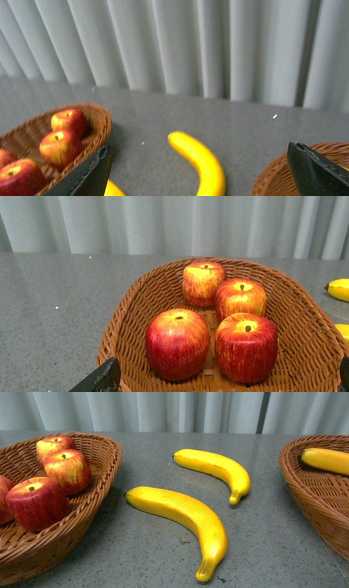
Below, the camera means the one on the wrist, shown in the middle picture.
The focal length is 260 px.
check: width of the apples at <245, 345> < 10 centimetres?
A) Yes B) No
A
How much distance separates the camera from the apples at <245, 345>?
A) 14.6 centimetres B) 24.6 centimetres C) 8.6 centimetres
B
